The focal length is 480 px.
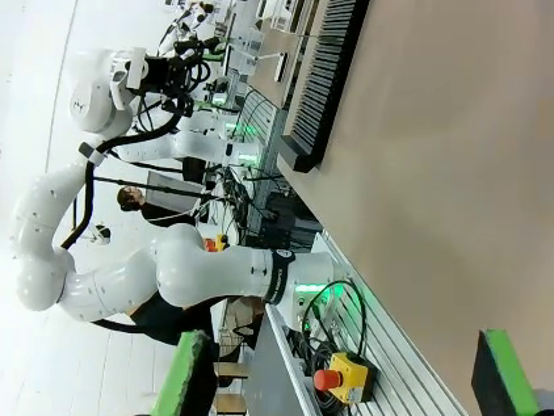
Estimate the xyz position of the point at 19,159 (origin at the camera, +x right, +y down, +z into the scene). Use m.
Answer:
(-2.791, -0.517, 4.566)

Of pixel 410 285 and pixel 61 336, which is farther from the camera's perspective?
pixel 61 336

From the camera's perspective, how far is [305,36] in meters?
1.79

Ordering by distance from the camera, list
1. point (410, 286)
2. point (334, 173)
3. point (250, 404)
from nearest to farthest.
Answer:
point (410, 286) < point (334, 173) < point (250, 404)

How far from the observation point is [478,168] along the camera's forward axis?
421 mm

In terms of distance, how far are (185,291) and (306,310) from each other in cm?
27.0

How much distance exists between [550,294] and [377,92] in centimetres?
44.8

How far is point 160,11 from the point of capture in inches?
175.09

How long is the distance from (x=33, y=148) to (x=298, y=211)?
342.2cm

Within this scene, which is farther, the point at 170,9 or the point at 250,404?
the point at 170,9

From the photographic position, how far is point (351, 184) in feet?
2.35

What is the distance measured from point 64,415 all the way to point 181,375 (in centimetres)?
327.8

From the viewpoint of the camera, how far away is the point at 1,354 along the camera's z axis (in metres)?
3.07

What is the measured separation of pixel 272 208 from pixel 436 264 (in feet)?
6.80

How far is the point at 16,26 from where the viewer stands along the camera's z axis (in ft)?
13.52

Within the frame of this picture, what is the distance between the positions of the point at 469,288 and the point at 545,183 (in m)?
0.12

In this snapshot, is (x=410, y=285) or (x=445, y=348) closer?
(x=445, y=348)

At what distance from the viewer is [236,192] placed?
2396 millimetres

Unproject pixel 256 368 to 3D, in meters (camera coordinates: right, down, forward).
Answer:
(-0.068, 0.478, 1.363)

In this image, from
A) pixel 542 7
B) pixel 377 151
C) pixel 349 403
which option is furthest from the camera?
pixel 349 403

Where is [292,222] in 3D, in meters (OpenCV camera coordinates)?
(0.080, 0.078, 2.555)

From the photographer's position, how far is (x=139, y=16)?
4418mm

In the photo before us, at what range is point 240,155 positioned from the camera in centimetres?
214.2
